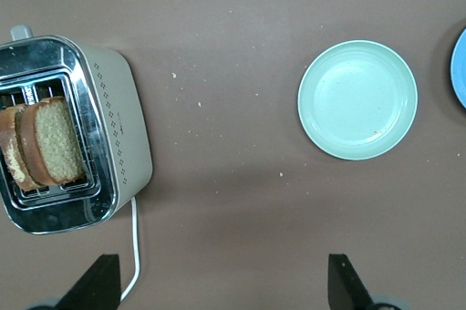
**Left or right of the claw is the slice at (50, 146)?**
Left.

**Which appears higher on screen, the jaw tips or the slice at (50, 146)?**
The slice at (50, 146).

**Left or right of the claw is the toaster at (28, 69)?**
Left.

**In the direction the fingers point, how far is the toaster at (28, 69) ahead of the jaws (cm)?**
27.7 cm.

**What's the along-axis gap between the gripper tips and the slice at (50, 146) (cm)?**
25.5 cm.

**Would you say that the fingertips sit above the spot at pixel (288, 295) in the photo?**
Yes.

